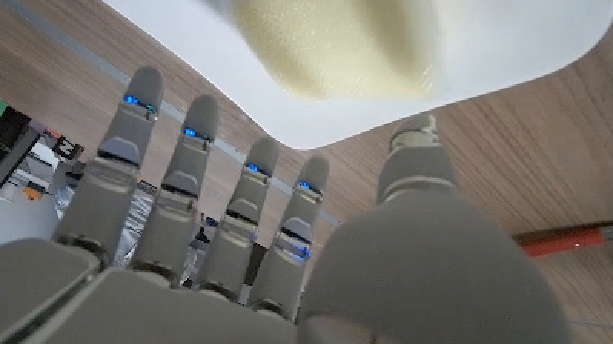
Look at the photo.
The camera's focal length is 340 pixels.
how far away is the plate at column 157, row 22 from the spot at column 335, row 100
About 11.6 cm
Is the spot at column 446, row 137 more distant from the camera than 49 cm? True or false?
False
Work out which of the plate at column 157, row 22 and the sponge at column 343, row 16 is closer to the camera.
The sponge
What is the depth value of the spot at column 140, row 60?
About 27.5 cm
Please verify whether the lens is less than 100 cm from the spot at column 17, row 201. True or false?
False
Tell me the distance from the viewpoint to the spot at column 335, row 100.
About 22.3 cm
